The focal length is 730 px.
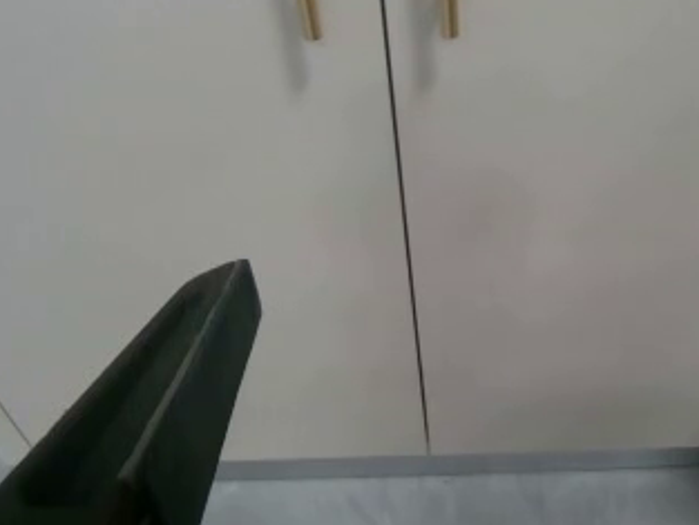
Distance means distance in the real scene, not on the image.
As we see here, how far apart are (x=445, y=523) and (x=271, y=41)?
1.738 ft

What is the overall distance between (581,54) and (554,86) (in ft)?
0.082

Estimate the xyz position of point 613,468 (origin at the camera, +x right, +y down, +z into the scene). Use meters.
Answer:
(0.295, 0.231, 0.772)

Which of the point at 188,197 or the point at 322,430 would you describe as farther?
the point at 322,430

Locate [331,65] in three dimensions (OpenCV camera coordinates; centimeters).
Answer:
(-0.9, -11.8, 45.5)

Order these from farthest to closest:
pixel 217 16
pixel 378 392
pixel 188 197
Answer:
pixel 378 392
pixel 188 197
pixel 217 16

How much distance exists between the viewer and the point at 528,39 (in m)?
0.433

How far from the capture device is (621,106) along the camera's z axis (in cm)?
45.3

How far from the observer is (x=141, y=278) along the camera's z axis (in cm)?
57.6

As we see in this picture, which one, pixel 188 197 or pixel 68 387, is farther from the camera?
pixel 68 387

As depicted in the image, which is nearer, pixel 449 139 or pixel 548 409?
pixel 449 139

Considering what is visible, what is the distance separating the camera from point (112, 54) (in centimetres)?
46.6

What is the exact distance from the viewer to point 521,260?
538 mm

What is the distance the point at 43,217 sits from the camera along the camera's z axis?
547mm

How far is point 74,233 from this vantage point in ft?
1.820

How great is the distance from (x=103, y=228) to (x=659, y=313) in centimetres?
42.7

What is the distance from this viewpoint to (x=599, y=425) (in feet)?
2.147

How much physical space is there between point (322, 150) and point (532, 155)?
13.9cm

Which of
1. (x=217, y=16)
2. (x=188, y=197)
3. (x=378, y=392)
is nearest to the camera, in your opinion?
(x=217, y=16)

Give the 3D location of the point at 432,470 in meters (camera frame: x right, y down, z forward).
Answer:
(0.092, 0.232, 0.797)

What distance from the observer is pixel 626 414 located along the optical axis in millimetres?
644

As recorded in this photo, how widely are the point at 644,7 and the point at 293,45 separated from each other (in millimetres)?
207

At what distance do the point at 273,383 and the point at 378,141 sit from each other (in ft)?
0.834
